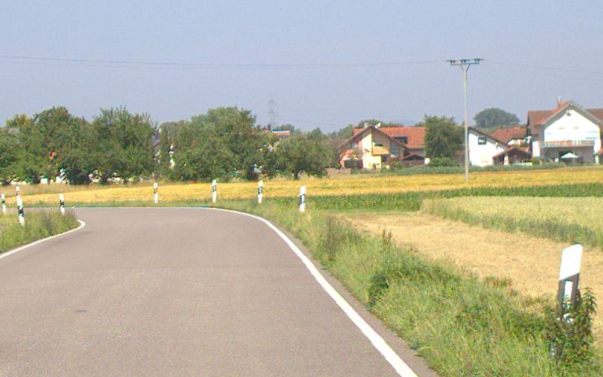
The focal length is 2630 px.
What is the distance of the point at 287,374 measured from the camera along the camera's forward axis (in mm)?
19016

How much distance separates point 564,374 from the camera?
52.7 ft

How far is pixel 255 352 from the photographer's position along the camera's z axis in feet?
69.8

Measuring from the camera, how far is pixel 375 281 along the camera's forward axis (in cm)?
3246

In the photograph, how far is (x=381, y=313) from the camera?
2655cm

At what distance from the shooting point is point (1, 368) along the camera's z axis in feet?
65.5

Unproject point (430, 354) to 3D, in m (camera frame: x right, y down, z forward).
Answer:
(1.03, 1.32, 21.11)

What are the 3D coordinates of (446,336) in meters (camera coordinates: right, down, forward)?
(1.16, 1.18, 21.14)

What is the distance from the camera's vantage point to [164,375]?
18922mm

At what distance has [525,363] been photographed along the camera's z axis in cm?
1646

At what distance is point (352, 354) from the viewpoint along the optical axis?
20.8 metres
